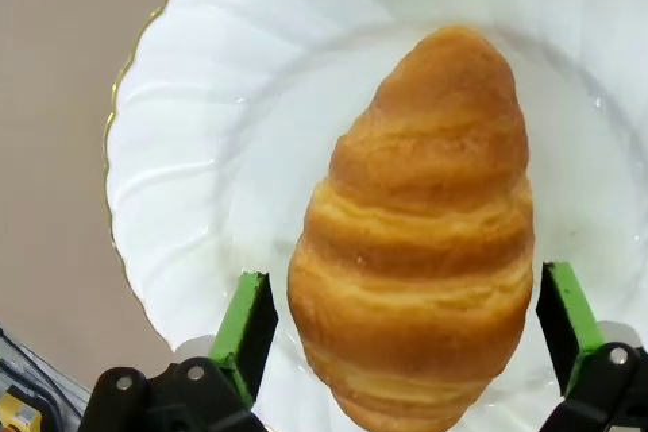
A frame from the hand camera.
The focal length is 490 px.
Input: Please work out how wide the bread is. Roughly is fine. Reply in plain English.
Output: The bread has a width of 6 centimeters.
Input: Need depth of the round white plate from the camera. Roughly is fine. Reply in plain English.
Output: Relative to the camera, the round white plate sits at a depth of 13 centimeters.
